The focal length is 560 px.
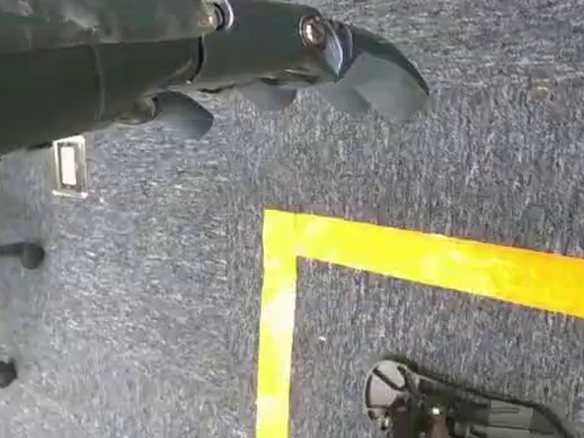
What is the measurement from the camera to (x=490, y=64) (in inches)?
22.13

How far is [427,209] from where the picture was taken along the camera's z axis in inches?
24.32

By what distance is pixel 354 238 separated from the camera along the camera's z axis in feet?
2.210

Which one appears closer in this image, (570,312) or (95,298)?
(570,312)

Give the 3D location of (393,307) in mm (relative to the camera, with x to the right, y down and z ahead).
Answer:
(117, 104, 653)

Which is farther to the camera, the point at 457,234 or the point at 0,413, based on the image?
the point at 0,413

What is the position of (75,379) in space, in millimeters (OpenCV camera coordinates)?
(-421, 313, 1067)

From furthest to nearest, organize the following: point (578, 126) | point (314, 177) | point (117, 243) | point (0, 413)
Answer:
1. point (0, 413)
2. point (117, 243)
3. point (314, 177)
4. point (578, 126)

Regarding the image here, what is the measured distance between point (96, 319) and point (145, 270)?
0.178m

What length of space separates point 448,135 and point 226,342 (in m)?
0.438

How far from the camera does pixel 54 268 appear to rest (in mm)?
1050

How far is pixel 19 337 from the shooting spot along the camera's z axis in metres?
1.163

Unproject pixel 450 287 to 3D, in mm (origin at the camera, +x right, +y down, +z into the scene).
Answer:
(172, 75, 610)

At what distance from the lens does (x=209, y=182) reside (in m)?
0.798

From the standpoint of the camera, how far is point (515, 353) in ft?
1.891

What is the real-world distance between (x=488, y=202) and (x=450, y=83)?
128 mm

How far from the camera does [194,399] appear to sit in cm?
87.8

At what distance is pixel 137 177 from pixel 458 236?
0.515 meters

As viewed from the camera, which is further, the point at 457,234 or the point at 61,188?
the point at 61,188

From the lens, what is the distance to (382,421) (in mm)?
658

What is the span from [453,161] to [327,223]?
0.564 feet

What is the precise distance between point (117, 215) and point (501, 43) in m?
0.637

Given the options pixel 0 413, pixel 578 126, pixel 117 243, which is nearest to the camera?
pixel 578 126
